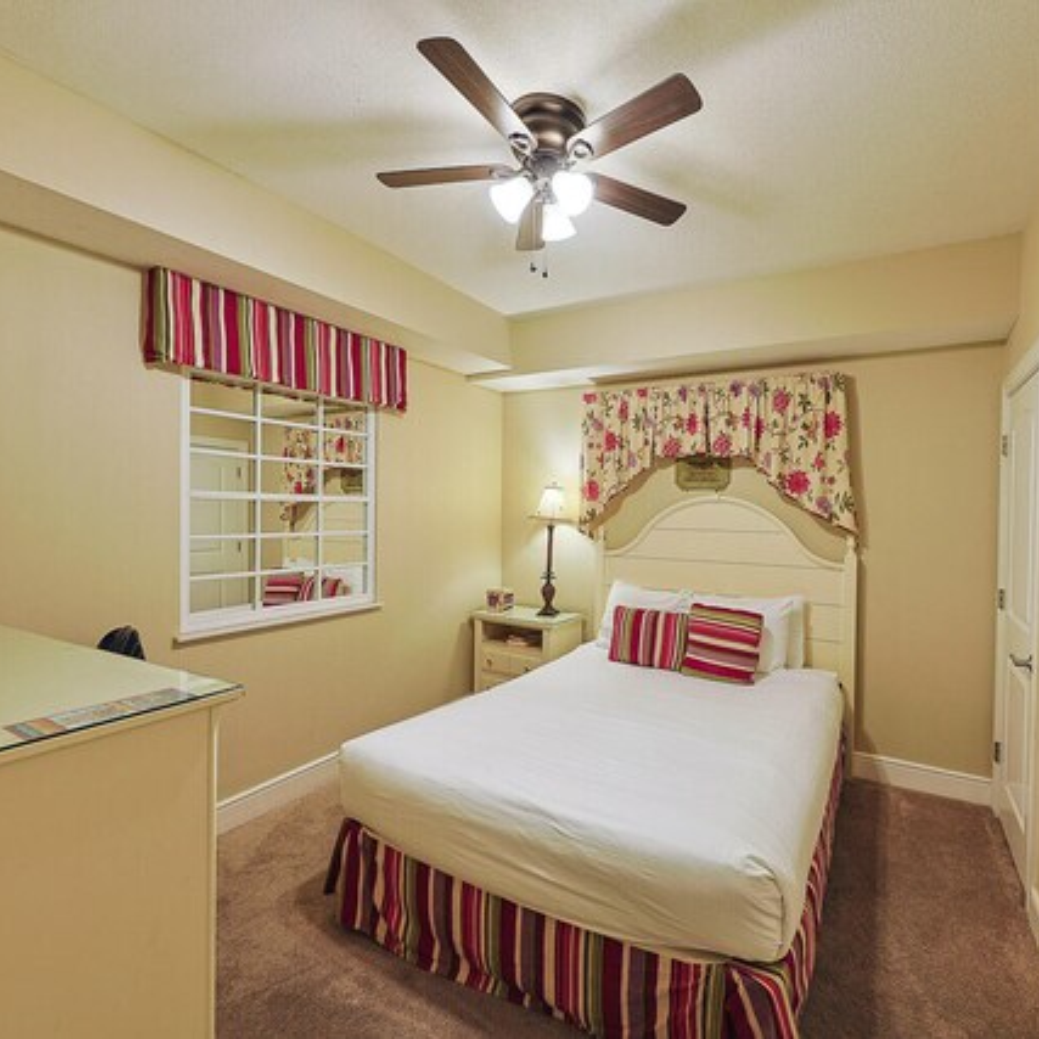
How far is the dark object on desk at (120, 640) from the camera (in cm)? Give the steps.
Edge pixels: (96, 643), (145, 655)
True span ≈ 15.5 cm
Span in pixels = √((145 - 96)² + (655 - 643)²) = 50 px
Focal length ≈ 590 px
Distance from the camera = focal length · true span / span in pixels = 590 · 15.5 / 50 = 182.9 cm
